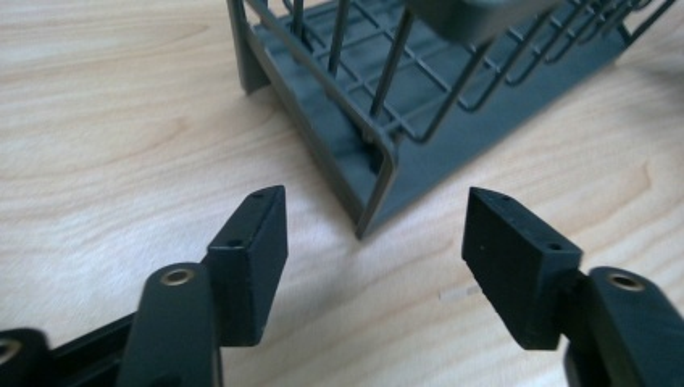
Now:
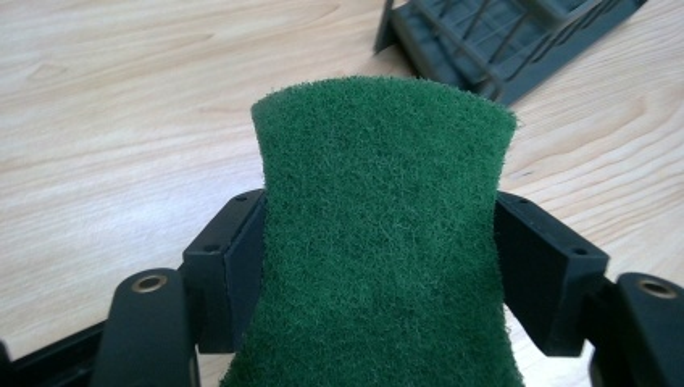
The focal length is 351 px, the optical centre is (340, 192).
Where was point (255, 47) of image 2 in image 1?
[53, 78]
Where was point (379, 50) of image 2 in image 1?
[252, 91]
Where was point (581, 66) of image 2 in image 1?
[557, 119]
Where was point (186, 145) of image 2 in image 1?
out of view
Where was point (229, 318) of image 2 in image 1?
on the gripper
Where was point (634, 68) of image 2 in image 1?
[630, 123]
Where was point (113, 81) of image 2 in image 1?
out of view
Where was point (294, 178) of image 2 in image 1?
moved
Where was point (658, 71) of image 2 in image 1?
[663, 128]
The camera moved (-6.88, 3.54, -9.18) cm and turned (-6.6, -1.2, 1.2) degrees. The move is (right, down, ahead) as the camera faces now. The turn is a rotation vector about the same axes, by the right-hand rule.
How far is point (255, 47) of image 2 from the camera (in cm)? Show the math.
Match in image 1: (53, 78)
Lens distortion: small
Without the rotation = (53, 78) rotated by (6.6, 1.2, -1.2) degrees = (50, 40)
Shift in x = 50 - 255 = -205 px
Pixels from centre = 50 - 340 = -290 px
Depth = (focal length * move right - pixels from centre * move ahead) / shift = (351 * (-6.88) - (-290) * (-9.18)) / (-205) = (-2414.88 - 2662.2) / (-205) = -5077.08 / (-205) = 24.8 cm
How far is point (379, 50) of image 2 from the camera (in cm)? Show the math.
Match in image 1: (252, 91)
Lens distortion: small
Without the rotation = (252, 91) rotated by (6.6, 1.2, -1.2) degrees = (254, 48)
Shift in x = 254 - 379 = -125 px
Pixels from centre = 254 - 340 = -86 px
Depth = (focal length * move right - pixels from centre * move ahead) / shift = (351 * (-6.88) - (-86) * (-9.18)) / (-125) = (-2414.88 - 789.48) / (-125) = -3204.36 / (-125) = 25.6 cm
